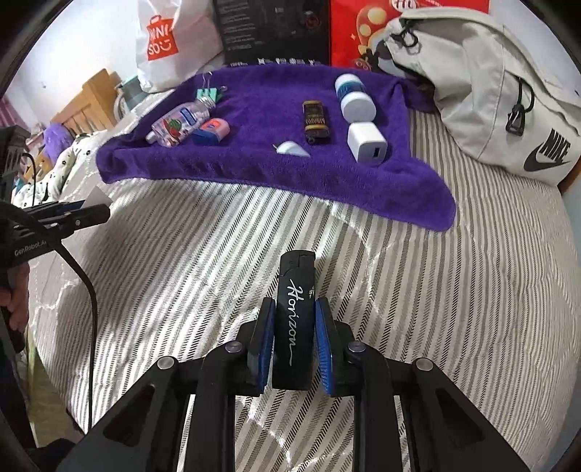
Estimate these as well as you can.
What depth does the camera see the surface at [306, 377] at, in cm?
10.0 cm
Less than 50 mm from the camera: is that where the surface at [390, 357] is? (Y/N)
N
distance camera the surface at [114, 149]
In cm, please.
19.0 cm
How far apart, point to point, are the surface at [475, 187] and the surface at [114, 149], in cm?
41.8 cm
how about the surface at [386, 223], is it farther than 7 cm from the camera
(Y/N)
Y
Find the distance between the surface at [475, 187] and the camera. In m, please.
0.170 m
